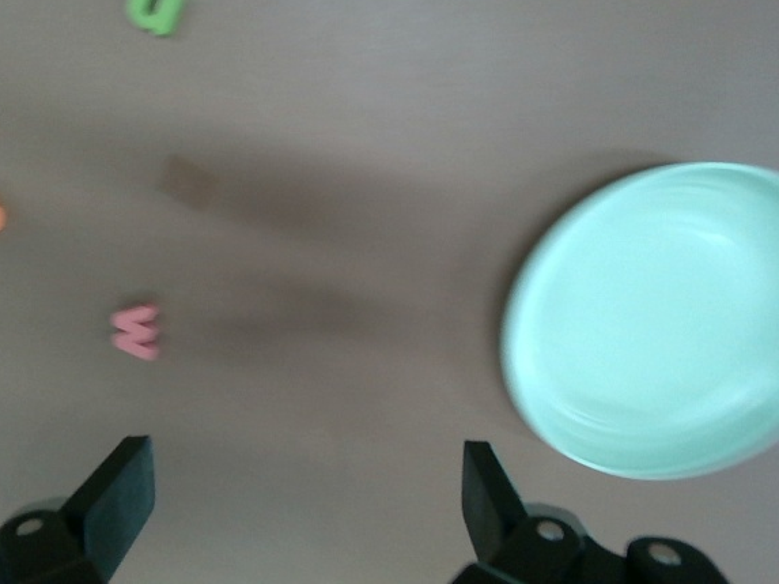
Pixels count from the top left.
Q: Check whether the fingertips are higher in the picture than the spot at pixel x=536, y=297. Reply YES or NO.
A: NO
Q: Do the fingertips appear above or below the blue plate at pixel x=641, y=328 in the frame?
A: below
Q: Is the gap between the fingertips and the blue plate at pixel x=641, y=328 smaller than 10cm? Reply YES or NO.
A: NO
